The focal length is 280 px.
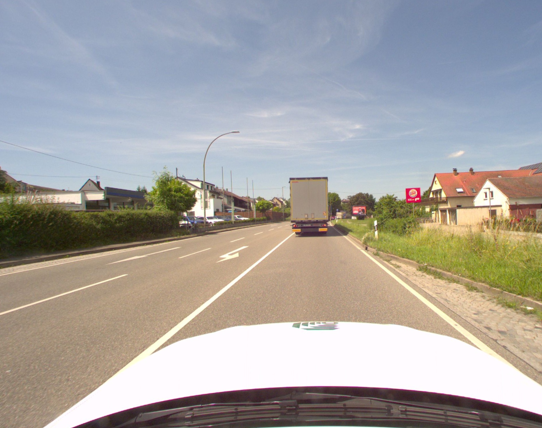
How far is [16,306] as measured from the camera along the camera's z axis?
5735 mm

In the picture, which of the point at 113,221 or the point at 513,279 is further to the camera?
the point at 113,221

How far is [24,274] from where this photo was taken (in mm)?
9172

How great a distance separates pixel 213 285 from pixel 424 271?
5248mm

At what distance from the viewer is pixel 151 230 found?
20318 mm

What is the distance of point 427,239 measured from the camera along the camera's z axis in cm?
924

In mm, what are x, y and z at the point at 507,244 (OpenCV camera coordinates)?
(6725, 866, 7139)

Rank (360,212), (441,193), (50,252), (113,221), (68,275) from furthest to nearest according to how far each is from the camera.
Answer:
(360,212)
(441,193)
(113,221)
(50,252)
(68,275)

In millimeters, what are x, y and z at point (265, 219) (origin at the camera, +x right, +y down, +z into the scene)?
(-718, 949, 51551)

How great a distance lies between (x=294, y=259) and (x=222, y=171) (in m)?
26.8

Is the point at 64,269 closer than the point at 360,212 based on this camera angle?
Yes

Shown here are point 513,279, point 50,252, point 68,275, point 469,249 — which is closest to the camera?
point 513,279

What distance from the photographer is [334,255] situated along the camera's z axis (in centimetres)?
1024

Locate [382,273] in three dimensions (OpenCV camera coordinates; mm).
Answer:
(2853, 1498, 6837)

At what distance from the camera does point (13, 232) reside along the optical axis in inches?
495

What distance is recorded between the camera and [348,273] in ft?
22.9

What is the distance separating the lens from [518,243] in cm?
611

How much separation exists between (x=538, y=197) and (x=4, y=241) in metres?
48.7

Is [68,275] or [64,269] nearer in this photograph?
[68,275]

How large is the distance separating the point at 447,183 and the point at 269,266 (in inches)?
2046

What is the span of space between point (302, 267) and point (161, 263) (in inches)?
194

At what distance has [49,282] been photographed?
784 centimetres

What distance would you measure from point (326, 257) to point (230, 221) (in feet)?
86.5
